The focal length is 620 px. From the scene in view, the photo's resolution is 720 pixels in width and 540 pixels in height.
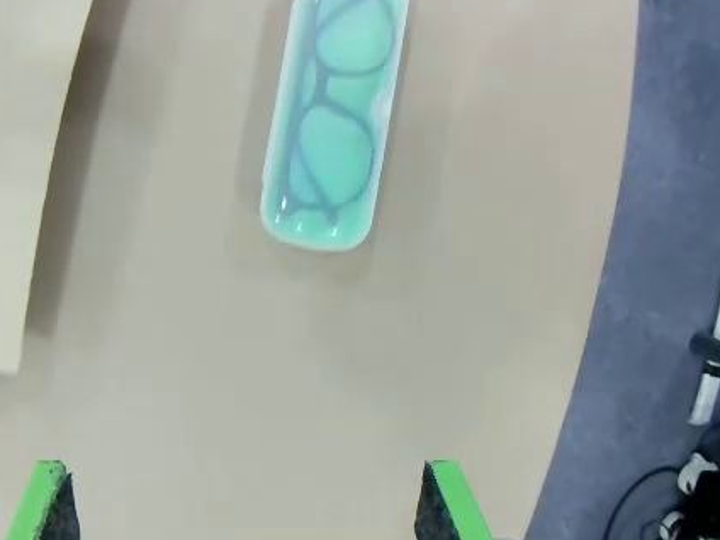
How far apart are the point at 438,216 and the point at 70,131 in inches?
8.61

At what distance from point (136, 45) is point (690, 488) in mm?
1549

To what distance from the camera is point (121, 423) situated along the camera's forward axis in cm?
34.4

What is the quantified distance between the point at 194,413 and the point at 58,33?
0.756ft

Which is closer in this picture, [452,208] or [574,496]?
[452,208]

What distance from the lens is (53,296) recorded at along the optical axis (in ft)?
1.081

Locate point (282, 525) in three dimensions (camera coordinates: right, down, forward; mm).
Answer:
(-47, 162, 364)

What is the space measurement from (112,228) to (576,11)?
31.2 cm

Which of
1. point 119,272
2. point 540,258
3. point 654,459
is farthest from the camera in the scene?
point 654,459

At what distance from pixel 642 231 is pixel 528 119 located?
109.6 centimetres

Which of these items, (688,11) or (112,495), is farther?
(688,11)

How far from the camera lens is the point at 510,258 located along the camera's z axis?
14.19 inches

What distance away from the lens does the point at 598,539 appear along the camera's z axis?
1.385 m

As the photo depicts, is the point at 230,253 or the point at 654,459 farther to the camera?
the point at 654,459

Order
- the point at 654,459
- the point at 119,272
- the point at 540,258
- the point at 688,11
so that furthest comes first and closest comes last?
the point at 654,459
the point at 688,11
the point at 540,258
the point at 119,272

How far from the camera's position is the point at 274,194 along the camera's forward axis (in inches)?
12.64

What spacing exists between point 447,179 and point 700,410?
135.4 centimetres

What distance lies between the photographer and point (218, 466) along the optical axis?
354mm

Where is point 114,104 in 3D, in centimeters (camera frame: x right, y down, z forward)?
(-13.7, -9.7, 32.2)

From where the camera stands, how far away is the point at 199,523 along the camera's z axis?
0.358 meters

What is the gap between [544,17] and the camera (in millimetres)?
348

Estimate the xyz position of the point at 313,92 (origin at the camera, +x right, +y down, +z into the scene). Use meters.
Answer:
(-0.023, -0.095, 0.317)

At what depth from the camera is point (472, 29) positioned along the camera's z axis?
34.3cm
